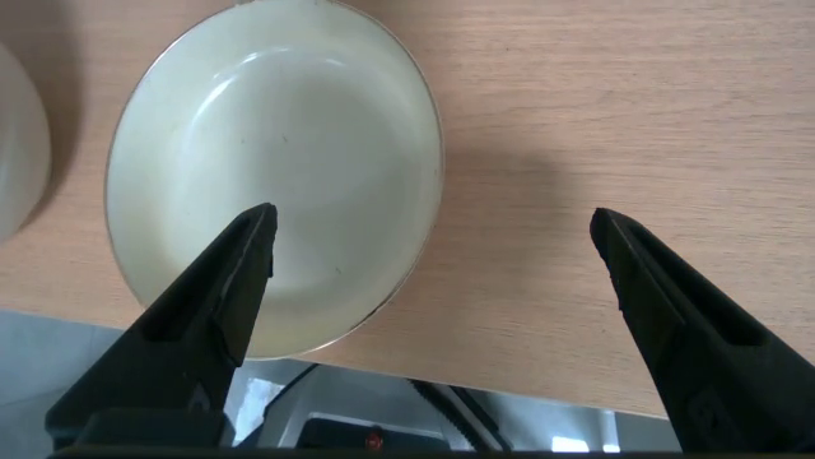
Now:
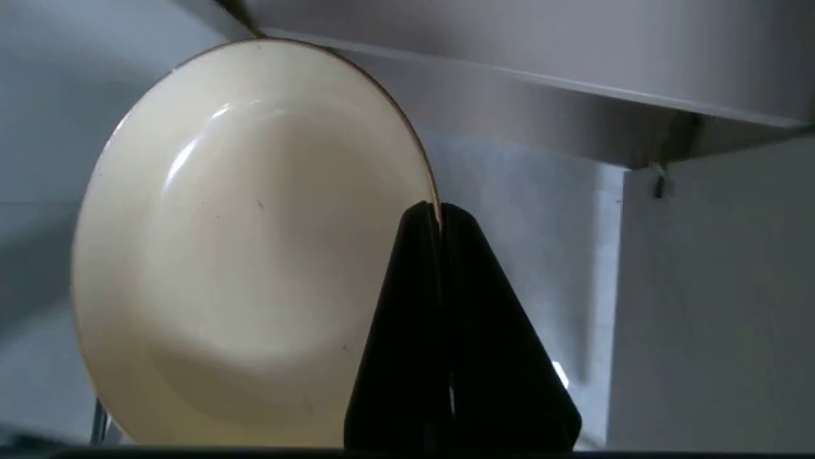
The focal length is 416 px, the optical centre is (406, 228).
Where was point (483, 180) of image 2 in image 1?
hidden
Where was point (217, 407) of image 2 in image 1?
out of view
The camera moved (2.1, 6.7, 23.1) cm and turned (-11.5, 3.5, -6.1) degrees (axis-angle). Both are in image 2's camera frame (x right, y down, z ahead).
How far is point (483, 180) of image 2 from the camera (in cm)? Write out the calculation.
Same point in image 1: hidden, so can't triangulate
Depth by eye ≈ 68.5 cm
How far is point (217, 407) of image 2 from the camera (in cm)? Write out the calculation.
Same point in image 1: out of view, so can't triangulate
Depth by eye ≈ 15.8 cm
